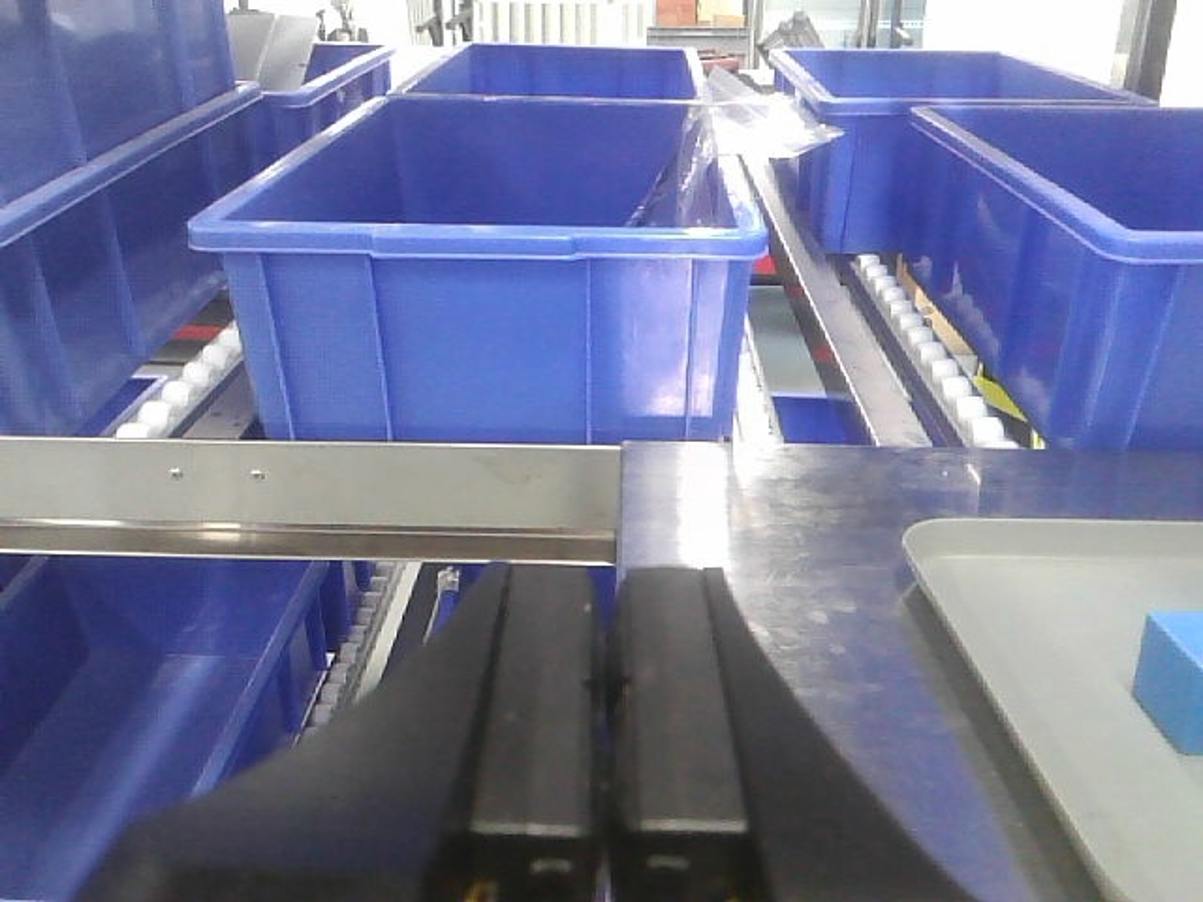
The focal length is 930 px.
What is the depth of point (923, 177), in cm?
90.5
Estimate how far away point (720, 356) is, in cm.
58.7
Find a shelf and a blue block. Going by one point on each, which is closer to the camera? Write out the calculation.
Shelf: at (303, 493), depth ≈ 62.0 cm
Blue block: at (1175, 683), depth ≈ 31.4 cm
Depths: 31.4 < 62.0
Answer: blue block
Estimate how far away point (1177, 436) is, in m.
0.59
